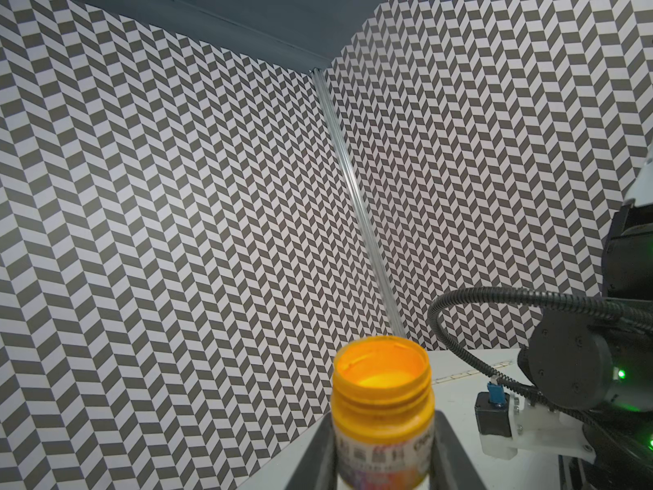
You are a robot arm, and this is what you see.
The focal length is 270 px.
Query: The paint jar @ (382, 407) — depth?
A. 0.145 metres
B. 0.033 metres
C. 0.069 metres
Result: C
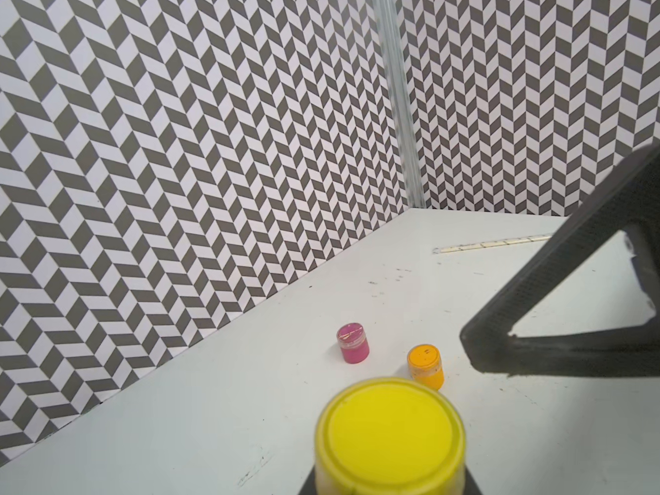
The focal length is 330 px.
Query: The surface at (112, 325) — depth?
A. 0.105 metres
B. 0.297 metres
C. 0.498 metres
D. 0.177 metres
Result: C
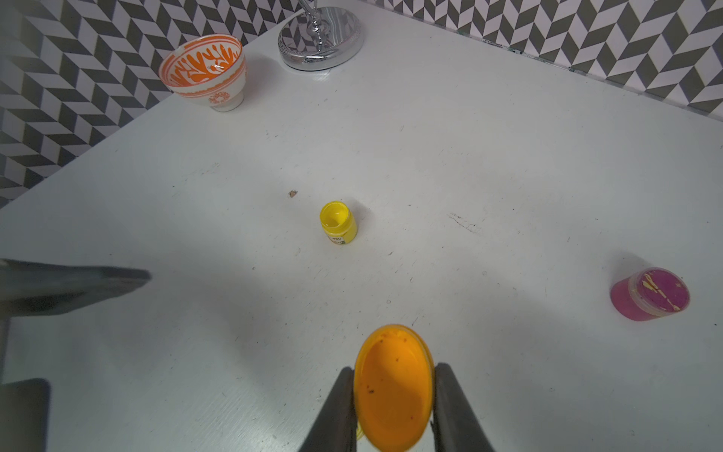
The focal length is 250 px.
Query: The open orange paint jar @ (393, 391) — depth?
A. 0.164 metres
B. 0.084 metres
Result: B
